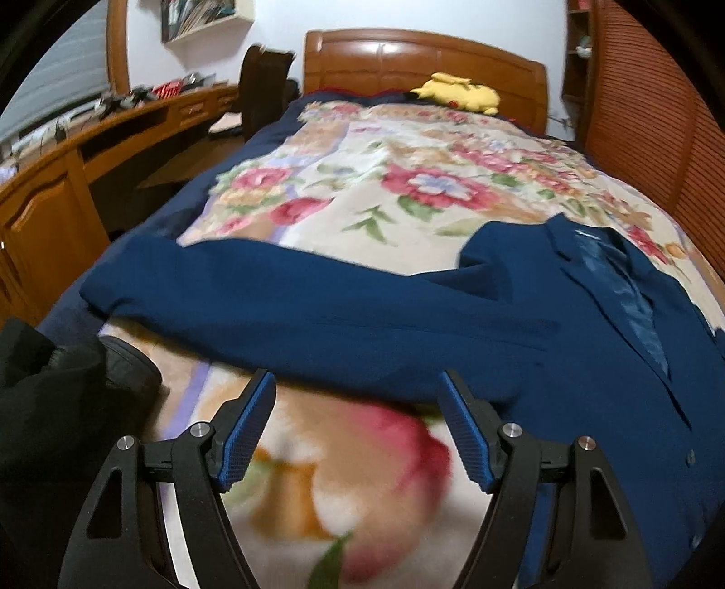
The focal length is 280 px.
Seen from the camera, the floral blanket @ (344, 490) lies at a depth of 119 mm.
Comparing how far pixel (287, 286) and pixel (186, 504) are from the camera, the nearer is pixel (186, 504).
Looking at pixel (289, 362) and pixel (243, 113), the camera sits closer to pixel (289, 362).
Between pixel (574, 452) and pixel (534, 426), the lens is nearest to pixel (574, 452).
